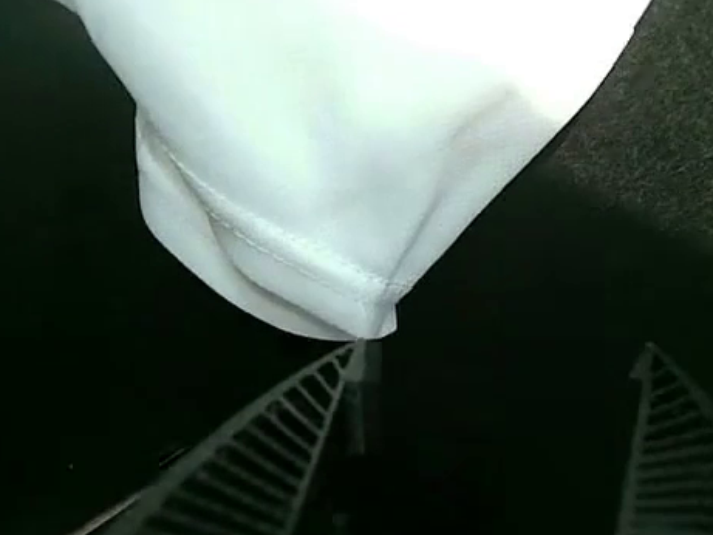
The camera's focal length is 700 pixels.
Where along the depth axis is the point at 433,319, counting from the camera? Roughly is fine. Reply in plain English. -> The point at 433,319 sits 222 mm from the camera.
the depth at the point at 14,272? Roughly is fine. Reply in plain English. -> The distance between the lens and the point at 14,272 is 222 mm.
quick q: the point at 0,238 farther from cam than the point at 325,418? True or false? -> True
Give the depth of the point at 463,427 relative to the camera. Roughly is fine. Reply in plain English. -> From the lens, the point at 463,427 is about 231 mm away.
